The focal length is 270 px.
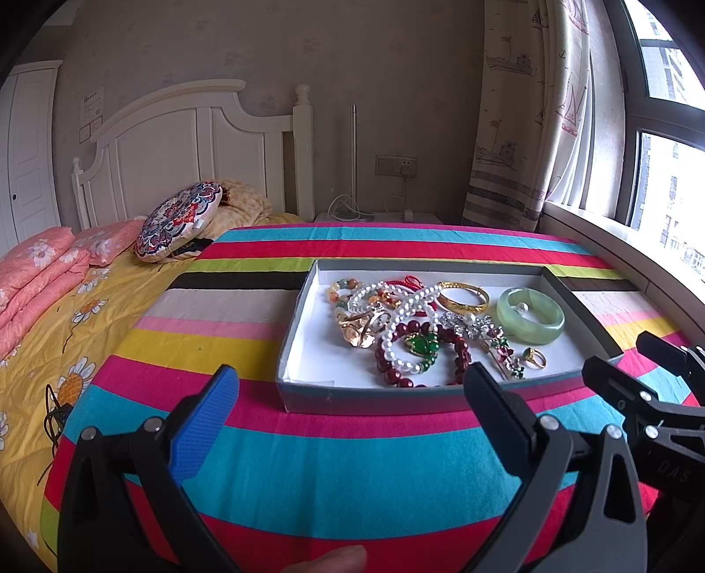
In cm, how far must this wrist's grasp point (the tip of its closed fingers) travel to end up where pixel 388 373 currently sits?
5.9

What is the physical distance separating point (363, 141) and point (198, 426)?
3.646 ft

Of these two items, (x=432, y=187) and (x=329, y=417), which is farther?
(x=432, y=187)

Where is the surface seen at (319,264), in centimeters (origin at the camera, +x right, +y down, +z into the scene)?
(-3.5, -2.8, 28.9)

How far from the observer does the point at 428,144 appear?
0.975 metres

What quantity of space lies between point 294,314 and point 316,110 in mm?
1017

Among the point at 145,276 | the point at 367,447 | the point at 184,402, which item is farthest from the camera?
the point at 145,276

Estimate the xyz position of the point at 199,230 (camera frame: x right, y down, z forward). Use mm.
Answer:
(-454, -178, 705)

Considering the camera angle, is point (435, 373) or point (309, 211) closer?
point (435, 373)

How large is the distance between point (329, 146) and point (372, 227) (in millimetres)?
694

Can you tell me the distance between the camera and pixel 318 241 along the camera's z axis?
0.418 metres

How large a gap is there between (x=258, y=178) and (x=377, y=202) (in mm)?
511

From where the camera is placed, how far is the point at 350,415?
0.526ft

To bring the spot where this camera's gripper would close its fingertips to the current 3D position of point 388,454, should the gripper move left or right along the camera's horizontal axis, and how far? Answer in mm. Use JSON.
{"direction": "right", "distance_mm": 22}

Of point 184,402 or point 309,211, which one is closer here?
point 184,402

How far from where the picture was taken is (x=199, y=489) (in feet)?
0.348

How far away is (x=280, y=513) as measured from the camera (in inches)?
4.03

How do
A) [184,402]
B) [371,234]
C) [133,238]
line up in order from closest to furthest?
1. [184,402]
2. [371,234]
3. [133,238]

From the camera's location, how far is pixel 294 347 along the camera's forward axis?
7.31 inches

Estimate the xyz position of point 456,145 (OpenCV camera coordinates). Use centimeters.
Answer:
(44.3, -61.5, 97.0)

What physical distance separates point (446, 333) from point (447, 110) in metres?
1.082

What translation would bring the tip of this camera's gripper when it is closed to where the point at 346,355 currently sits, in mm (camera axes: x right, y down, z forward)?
(-4, 16, 75)

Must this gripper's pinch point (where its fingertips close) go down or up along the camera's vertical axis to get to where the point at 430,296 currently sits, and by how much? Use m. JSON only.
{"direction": "up", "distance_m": 0.029}

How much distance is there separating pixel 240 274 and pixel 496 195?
0.815 m

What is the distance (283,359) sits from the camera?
162 mm

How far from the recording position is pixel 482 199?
0.802 metres

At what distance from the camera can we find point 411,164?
1.021 m
